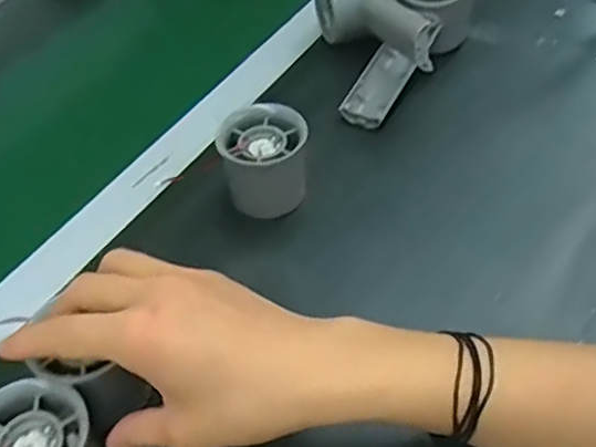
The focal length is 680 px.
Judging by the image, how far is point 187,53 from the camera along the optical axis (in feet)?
2.904

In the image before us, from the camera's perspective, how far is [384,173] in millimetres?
469

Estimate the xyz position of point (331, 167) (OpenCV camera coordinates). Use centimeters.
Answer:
(2.3, -3.9, 47.5)

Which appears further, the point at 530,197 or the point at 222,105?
the point at 222,105

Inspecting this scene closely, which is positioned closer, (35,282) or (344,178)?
(35,282)

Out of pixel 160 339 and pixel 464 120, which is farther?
pixel 464 120

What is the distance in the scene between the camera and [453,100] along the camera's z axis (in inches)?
20.08

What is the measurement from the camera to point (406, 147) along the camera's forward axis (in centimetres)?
48.0

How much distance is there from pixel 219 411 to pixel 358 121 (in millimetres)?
281

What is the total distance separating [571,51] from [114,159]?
0.591 m

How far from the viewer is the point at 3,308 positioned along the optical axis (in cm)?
39.1

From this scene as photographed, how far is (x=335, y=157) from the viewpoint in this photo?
0.480 meters

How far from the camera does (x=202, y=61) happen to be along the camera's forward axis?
887 mm

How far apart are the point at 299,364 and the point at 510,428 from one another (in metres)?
0.092

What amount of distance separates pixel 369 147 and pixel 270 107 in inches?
3.49

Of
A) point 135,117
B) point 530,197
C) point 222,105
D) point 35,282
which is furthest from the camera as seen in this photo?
point 135,117

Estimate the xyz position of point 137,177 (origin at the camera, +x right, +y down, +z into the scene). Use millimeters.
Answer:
(-113, -32, 471)

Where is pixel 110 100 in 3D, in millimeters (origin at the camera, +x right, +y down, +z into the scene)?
(-253, -166, 896)

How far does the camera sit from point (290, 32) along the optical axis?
565 mm

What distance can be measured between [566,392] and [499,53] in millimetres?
361

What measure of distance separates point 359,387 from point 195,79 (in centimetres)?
70.4

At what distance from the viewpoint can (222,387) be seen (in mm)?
264

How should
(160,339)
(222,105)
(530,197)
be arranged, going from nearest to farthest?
(160,339) → (530,197) → (222,105)
